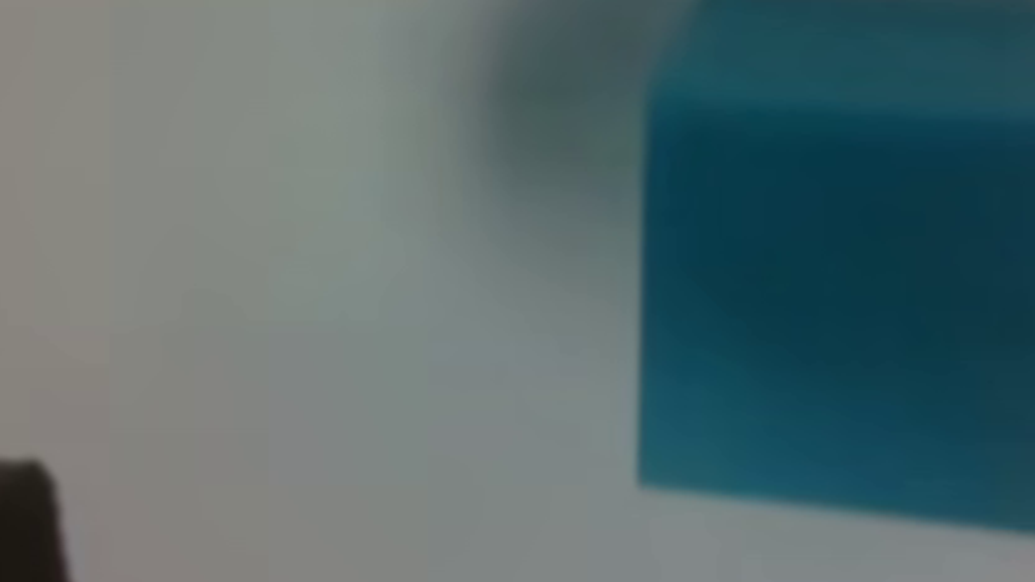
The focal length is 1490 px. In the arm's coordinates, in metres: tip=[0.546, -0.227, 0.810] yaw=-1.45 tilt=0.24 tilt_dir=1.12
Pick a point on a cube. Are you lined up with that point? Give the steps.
Cube: pixel (864, 252)
Spot straight below the gripper: (678, 398)
Gap right in the picture ≈ 0.016 m
Gap up in the picture ≈ 0.015 m
Picture right, in the arm's axes = (cos(yaw), sin(yaw)) = (cos(-1.45), sin(-1.45)) = (0.121, -0.993)
Picture up, in the arm's axes = (-sin(yaw), cos(yaw)) = (0.993, 0.121)
Move = gap right × picture right + gap up × picture up = 0.016 × (0.121, -0.993) + 0.015 × (0.993, 0.121) = (0.017, -0.014) m
Goal = tip + move = (0.546, -0.227) + (0.017, -0.014) = (0.563, -0.241) m
Length of the move = √(0.017² + (-0.014)²) = 0.022 m
Lined up (within 0.02 m)? 0.022 ≥ 0.02, so no
